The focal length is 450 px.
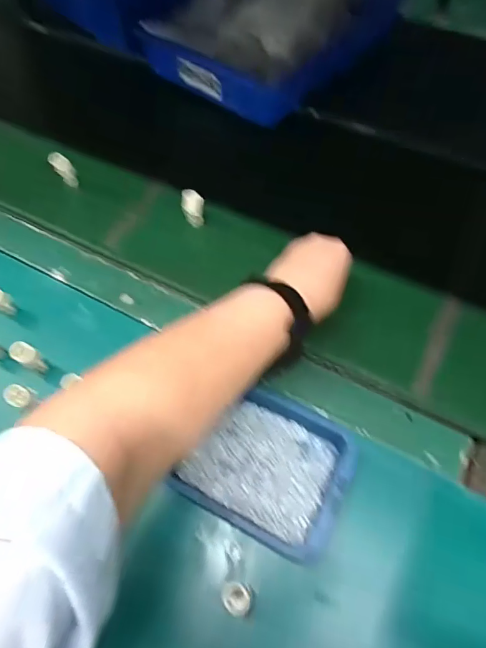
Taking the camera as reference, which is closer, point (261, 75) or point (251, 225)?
point (251, 225)

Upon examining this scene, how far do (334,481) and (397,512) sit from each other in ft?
0.230

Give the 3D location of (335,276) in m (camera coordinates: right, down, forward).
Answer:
(0.093, -0.048, 0.448)

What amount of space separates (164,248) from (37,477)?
1.330 ft

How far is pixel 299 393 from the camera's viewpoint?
1.513ft

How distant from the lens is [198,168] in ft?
2.590

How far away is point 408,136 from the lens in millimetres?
754

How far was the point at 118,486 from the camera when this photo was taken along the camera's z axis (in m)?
0.251

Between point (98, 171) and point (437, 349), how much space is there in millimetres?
547

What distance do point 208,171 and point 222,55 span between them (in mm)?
183

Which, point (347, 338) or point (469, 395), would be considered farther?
point (469, 395)

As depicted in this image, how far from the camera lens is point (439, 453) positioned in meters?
0.425

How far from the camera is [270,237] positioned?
0.612 meters

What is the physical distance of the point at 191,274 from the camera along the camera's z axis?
1.959 feet

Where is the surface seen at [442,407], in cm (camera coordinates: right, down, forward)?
(32.7, 13.7, 74.3)

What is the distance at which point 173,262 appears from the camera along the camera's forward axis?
0.589 metres

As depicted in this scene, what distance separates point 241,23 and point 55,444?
727 millimetres

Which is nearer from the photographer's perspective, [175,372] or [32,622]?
[32,622]

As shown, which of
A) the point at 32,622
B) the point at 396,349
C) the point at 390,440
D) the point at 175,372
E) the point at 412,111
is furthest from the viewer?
the point at 412,111

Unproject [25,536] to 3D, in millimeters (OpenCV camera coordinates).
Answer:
(-93, 91, 195)

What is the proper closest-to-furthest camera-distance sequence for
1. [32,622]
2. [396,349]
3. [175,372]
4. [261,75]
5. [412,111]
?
1. [32,622]
2. [175,372]
3. [396,349]
4. [261,75]
5. [412,111]

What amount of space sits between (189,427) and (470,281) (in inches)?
23.45

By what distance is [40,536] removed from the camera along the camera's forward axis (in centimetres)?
19.7
